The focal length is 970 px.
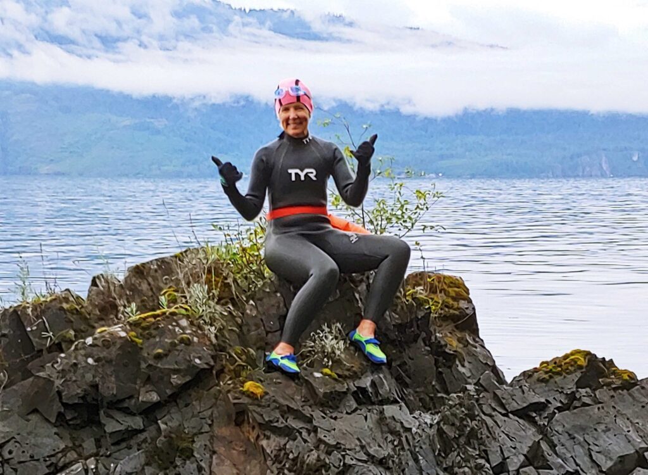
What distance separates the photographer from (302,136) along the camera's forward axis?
23.7ft

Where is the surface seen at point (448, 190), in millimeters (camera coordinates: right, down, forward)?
(1122, -425, 8773)

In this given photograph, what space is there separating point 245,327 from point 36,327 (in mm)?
1462

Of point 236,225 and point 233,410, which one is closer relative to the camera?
point 233,410

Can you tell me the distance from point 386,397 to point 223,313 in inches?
51.5

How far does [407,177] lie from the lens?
858 cm

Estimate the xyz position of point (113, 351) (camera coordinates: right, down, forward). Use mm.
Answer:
(-1377, 747, 6363)

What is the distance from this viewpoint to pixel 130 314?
22.9 feet

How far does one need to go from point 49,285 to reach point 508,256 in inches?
350

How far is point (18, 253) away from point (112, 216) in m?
5.59

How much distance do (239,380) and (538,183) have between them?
81.5ft

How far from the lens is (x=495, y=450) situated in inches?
253

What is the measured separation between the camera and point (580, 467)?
650cm

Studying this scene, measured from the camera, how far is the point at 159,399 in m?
6.36

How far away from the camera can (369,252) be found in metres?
7.00

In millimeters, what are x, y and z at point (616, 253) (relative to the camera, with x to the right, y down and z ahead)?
(4707, 260, 15641)

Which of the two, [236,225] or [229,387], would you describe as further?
[236,225]

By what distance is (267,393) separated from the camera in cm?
635

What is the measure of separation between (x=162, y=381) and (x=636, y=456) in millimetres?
3224

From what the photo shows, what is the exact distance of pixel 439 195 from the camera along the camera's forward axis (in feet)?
27.5
